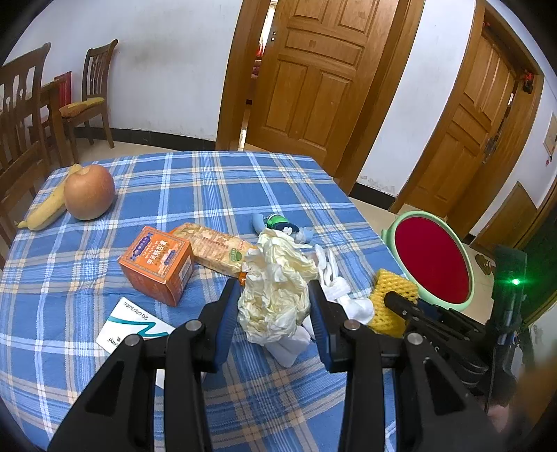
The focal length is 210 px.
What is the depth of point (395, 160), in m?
1.20
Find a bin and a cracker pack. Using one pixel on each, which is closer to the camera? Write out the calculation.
Bin: at (432, 257), depth ~ 44.7 cm
Cracker pack: at (216, 247), depth ~ 20.0 cm
Compare the depths: 20.0 < 44.7
Closer to the camera: cracker pack
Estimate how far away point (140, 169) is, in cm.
28.9
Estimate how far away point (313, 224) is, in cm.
28.9
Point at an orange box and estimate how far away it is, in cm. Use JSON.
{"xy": [157, 261], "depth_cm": 14.6}
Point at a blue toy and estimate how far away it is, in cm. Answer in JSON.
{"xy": [279, 223], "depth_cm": 23.7}
